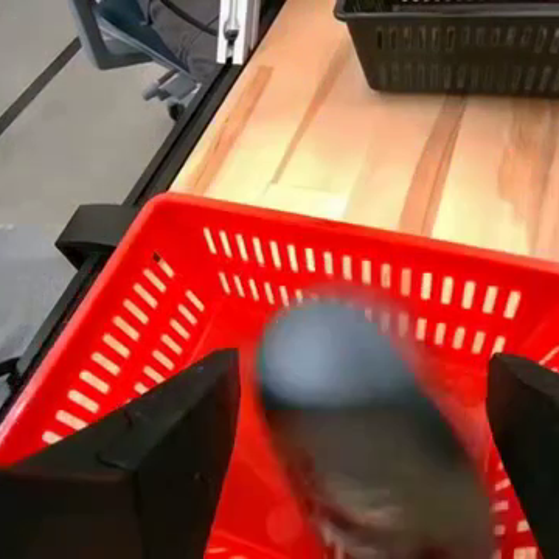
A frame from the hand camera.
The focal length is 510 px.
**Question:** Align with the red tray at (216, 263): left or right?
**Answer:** left

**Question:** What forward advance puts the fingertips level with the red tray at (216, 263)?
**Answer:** 9.6 cm

